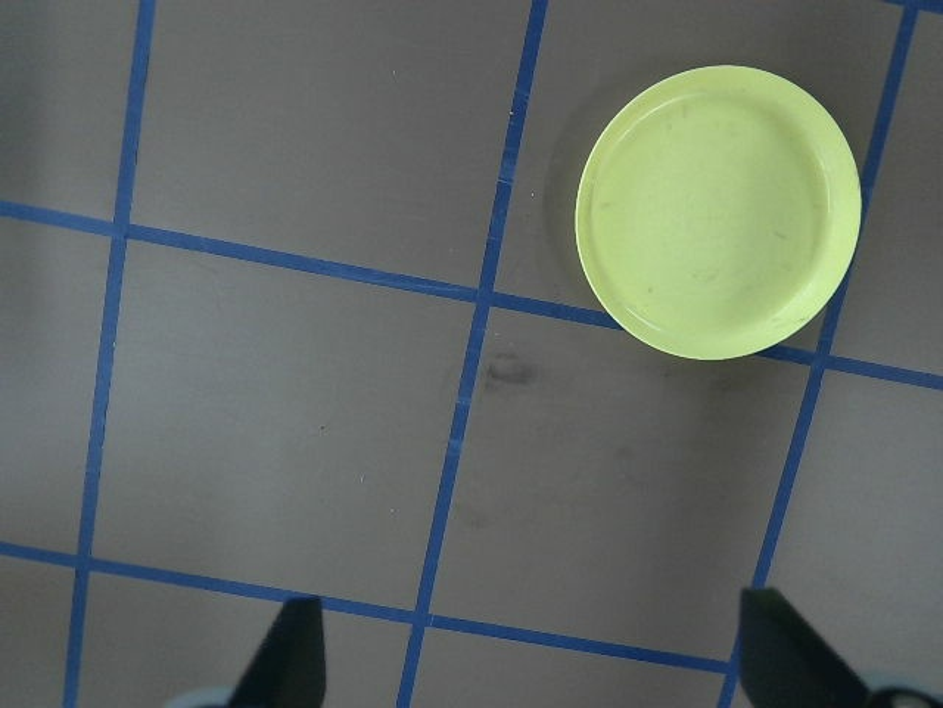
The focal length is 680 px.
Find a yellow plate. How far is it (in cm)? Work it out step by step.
Pixel: (718, 199)
Opposite edges: (718, 67), (718, 357)
Size in the image = 357 - 67 = 290 px
Actual size ~ 18.5 cm
Distance = focal length * actual size / size in the image = 680 * 18.5 / 290 = 43.4 cm
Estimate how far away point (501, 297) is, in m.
0.461
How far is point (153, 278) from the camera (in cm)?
45.5
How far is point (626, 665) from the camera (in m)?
0.508
